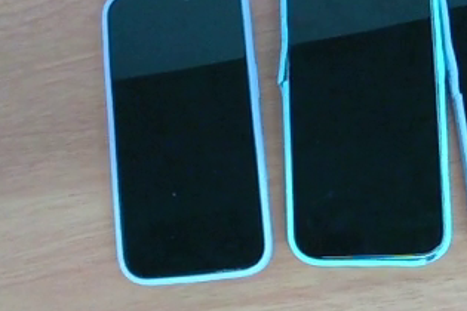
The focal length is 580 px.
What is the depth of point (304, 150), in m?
0.279
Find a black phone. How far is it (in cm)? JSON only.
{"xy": [362, 46], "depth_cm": 28.0}
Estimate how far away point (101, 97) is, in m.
0.304
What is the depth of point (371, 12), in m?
0.281
